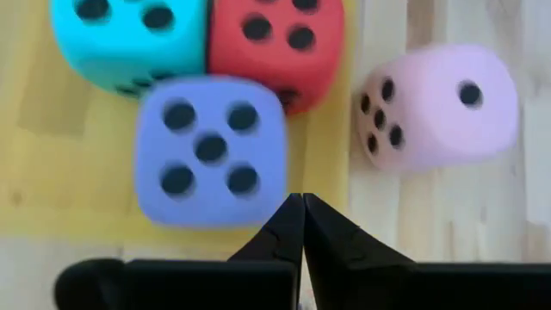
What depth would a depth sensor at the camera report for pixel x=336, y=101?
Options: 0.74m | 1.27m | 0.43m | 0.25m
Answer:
0.25m
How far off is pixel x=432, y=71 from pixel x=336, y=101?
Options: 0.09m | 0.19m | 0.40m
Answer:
0.09m
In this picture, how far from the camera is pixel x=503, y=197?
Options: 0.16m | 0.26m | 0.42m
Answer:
0.26m
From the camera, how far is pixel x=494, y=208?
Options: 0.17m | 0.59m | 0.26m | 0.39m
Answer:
0.26m
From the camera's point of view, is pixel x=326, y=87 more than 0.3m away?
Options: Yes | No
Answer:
No
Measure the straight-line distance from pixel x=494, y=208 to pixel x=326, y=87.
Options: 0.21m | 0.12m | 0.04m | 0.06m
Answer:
0.21m
